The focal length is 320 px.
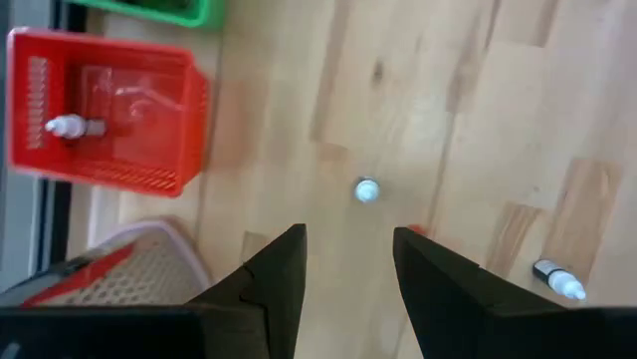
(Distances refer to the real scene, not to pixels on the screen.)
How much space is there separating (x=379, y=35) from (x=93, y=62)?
0.854ft

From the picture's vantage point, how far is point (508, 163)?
27.2 centimetres

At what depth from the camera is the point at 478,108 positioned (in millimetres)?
269

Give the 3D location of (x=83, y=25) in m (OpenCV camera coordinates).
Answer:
(-0.222, -0.147, 0.297)

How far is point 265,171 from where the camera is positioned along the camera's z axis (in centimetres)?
29.9

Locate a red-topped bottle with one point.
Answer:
(416, 231)

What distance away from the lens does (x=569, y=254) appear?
0.901ft

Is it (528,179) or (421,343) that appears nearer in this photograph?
(421,343)

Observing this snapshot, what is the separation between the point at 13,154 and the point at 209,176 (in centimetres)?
15.3

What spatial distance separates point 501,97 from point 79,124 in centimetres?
36.5

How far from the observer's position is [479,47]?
263 mm

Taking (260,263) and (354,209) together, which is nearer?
(260,263)

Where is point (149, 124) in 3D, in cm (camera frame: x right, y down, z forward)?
(-16.2, -5.5, 30.3)

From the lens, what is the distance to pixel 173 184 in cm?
26.0

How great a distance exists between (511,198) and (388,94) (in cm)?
13.8

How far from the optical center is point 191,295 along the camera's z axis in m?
0.296

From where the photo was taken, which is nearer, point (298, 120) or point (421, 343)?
point (421, 343)

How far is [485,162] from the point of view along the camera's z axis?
274 mm

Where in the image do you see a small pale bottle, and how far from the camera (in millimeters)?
(366,189), 254 millimeters
